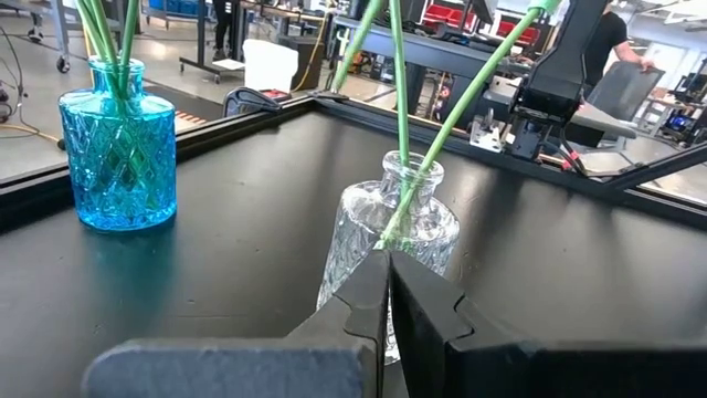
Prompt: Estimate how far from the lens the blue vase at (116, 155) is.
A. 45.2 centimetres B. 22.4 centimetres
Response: B. 22.4 centimetres

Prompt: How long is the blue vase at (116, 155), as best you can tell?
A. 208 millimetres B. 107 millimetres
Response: B. 107 millimetres

